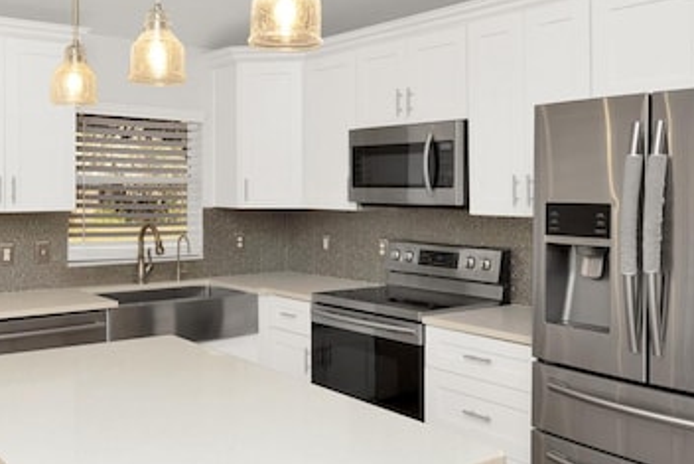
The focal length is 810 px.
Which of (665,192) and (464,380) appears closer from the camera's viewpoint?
(665,192)

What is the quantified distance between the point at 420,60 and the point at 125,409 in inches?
99.7

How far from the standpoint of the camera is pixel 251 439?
1813 mm

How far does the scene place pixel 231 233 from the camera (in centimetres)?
524

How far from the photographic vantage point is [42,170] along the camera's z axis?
4155mm

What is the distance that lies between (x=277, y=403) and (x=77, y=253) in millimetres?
2889

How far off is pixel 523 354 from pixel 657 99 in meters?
1.13

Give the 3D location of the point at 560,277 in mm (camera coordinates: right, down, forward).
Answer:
(721, 154, 2731)

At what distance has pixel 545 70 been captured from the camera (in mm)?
3414

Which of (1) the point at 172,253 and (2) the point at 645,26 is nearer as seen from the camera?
(2) the point at 645,26

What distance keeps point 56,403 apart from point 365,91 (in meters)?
2.67

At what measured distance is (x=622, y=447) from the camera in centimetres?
250

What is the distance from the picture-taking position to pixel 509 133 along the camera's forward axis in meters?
3.59

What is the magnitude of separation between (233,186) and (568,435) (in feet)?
9.03

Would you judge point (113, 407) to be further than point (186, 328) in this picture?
No

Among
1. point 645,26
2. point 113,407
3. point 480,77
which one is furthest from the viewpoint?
point 480,77

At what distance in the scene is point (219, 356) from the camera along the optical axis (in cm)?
277

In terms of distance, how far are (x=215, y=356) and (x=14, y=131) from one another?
1.99 m

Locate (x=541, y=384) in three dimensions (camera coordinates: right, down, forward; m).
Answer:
(0.67, 0.52, 2.78)

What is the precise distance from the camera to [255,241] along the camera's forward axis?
17.6 feet

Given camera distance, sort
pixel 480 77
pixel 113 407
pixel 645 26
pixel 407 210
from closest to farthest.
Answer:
pixel 113 407 < pixel 645 26 < pixel 480 77 < pixel 407 210

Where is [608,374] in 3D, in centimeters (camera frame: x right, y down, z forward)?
(82, 45, 254)

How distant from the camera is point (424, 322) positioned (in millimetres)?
3560
